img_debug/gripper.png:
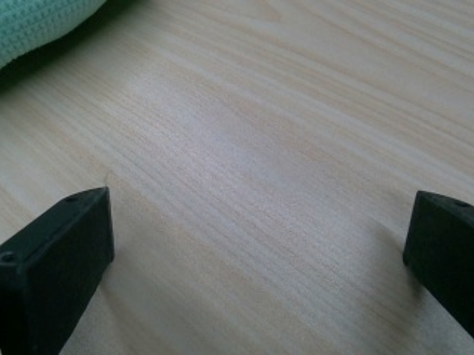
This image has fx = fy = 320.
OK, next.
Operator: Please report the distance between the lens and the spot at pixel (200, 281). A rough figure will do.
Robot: Roughly 96 mm from the viewpoint.
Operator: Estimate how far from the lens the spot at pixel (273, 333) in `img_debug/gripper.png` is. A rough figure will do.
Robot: Depth: 90 mm.
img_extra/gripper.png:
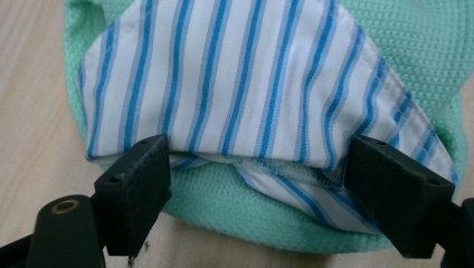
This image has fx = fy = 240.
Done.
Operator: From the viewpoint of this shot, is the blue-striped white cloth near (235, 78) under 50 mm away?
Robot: No.
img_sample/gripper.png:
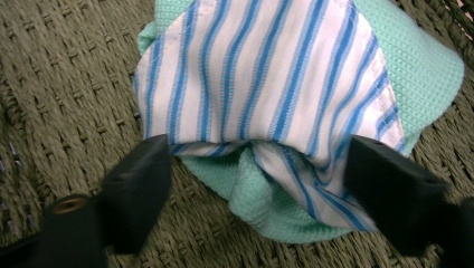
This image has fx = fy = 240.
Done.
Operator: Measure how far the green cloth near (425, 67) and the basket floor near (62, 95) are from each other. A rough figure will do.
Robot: I'd say 185 mm.
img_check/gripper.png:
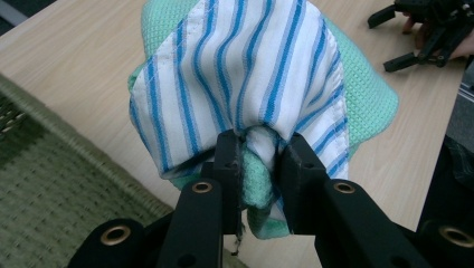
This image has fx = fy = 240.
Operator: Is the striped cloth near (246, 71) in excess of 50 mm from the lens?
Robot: Yes.
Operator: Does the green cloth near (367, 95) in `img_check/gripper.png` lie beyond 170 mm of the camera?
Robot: No.
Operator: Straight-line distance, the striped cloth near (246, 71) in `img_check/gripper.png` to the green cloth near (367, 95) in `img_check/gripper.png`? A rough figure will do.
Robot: They're about 67 mm apart.
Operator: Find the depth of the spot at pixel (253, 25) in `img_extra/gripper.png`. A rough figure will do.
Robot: Maybe 89 mm.
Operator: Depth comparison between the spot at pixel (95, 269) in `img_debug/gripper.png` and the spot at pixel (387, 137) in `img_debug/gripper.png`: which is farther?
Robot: Probably the spot at pixel (387, 137) in `img_debug/gripper.png`.
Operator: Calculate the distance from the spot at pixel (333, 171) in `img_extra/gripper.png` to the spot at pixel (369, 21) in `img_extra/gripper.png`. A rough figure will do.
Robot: ~58 mm
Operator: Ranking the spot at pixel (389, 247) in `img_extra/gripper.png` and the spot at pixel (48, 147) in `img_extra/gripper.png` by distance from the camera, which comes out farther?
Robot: The spot at pixel (48, 147) in `img_extra/gripper.png` is further.
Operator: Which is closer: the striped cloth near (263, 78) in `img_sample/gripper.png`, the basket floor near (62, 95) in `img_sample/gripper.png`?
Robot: I'd say the striped cloth.
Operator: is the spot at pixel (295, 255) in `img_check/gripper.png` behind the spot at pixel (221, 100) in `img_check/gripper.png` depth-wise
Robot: Yes.
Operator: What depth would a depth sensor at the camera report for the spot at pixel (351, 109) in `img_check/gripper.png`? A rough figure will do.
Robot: The depth is 116 mm.
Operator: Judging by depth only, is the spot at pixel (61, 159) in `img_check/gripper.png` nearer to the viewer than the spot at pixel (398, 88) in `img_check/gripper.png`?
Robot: Yes.
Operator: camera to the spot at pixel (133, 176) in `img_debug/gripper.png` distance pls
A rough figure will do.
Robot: 111 mm, roughly.
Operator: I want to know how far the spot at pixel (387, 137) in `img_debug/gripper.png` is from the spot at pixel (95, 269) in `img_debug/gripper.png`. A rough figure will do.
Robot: The distance is about 107 mm.
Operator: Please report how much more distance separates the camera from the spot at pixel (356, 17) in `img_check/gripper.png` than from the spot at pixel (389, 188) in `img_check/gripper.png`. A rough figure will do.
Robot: The spot at pixel (356, 17) in `img_check/gripper.png` sits 117 mm further back.
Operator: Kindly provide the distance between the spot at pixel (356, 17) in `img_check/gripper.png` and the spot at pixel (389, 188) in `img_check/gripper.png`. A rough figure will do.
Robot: The distance is about 299 mm.
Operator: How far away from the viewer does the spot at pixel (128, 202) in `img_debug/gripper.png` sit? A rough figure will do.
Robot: About 107 mm.
